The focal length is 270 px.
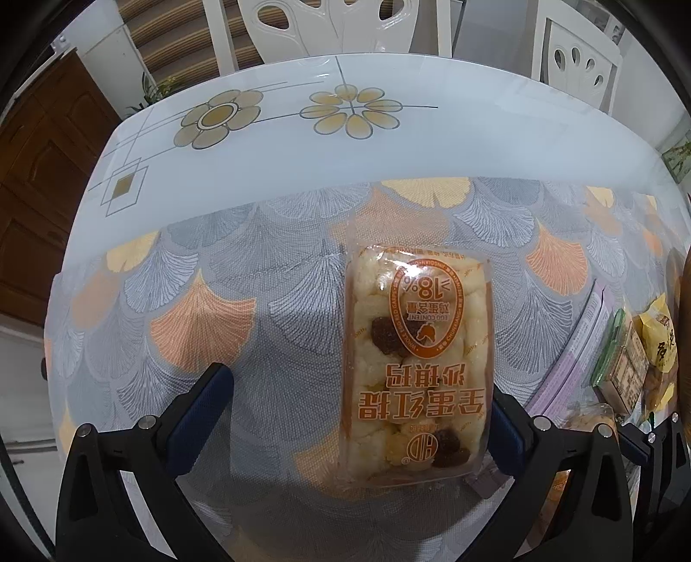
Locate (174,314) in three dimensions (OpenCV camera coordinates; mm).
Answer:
(-85, 13, 115)

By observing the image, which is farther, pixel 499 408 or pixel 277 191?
pixel 277 191

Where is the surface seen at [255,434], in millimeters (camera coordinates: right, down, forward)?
(-37, 62, 95)

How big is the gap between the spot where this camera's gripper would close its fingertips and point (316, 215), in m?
0.073

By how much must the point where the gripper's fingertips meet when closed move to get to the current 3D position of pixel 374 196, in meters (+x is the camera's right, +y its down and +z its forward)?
(0.017, -0.084, 0.004)

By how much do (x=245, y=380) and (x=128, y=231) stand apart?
13.4cm

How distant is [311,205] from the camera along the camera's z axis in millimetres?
133

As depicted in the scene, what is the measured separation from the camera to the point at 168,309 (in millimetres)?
116

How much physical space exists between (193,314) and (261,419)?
0.060m

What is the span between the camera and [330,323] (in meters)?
0.112

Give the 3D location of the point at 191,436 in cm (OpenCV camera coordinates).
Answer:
(-5.0, 4.9, 6.6)

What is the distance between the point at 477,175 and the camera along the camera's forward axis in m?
0.142

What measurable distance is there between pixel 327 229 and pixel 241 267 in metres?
0.046

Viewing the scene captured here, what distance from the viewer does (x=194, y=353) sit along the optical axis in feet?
0.353

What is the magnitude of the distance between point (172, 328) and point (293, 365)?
0.066 m

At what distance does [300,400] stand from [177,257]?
0.101 metres

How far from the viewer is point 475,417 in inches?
2.62

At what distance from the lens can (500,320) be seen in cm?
10.9

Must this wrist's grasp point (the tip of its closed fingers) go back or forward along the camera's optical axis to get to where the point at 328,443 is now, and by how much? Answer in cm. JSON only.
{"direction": "back", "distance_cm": 3.6}

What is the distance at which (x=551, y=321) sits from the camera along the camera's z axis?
108mm

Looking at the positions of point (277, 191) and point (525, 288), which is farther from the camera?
point (277, 191)

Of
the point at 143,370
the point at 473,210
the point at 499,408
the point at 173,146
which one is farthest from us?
the point at 173,146

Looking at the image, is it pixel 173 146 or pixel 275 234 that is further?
pixel 173 146

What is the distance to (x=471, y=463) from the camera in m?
0.063

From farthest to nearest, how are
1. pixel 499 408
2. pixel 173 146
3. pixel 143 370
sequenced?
pixel 173 146 > pixel 143 370 > pixel 499 408

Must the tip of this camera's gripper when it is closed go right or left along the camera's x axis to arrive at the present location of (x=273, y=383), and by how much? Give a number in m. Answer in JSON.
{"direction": "left", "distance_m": 0.029}
